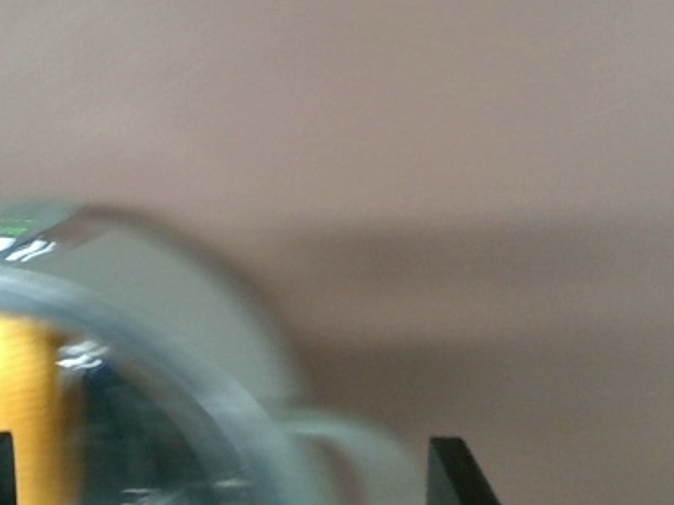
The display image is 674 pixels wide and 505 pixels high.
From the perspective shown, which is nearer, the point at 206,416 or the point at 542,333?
the point at 206,416

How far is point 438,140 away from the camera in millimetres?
360

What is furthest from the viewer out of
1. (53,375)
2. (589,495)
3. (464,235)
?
(589,495)

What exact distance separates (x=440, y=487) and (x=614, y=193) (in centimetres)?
27.7

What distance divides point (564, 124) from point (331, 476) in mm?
221

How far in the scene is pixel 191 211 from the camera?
351 millimetres

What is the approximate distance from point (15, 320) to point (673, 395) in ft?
1.108

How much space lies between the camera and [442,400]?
0.385 m

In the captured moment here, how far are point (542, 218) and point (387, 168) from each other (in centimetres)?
8.6

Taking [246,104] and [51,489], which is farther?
[246,104]

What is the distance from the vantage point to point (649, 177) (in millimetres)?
378

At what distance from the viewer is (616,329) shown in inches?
15.36

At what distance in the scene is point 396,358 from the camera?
0.378 m

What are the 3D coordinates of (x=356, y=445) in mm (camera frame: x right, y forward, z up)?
(10, 383, -102)

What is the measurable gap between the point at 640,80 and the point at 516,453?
8.12 inches

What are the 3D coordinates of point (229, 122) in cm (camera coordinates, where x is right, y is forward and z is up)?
(-5.4, 34.5, 6.5)

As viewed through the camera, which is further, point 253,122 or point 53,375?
point 253,122

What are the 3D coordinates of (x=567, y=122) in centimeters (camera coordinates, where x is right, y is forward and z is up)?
(11.8, 36.7, 6.7)

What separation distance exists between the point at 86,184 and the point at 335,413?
175mm

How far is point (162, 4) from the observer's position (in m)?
0.331

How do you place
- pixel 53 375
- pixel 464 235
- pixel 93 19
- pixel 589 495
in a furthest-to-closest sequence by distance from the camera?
pixel 589 495 > pixel 464 235 > pixel 93 19 > pixel 53 375

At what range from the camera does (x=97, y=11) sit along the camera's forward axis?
328mm

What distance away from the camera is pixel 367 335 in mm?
373
